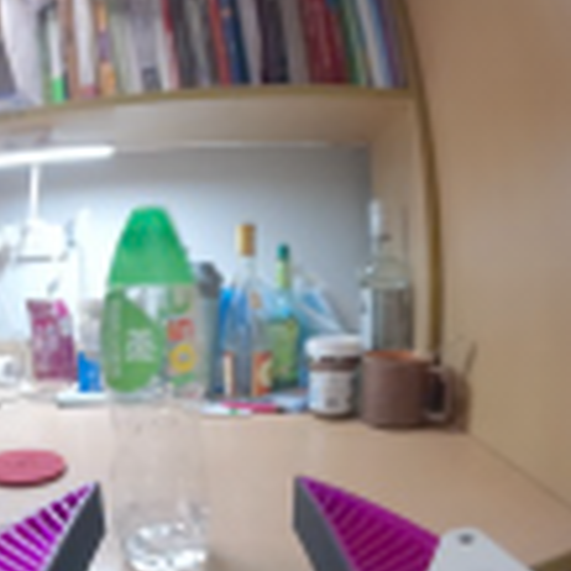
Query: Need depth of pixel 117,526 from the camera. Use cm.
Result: around 24.9 cm
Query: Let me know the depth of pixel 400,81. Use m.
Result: around 0.641 m
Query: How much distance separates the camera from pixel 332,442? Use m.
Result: around 0.514 m
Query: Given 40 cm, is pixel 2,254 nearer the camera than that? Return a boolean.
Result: false
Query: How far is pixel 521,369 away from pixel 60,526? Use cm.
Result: around 44.5 cm
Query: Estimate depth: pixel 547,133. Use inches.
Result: around 14.1 in
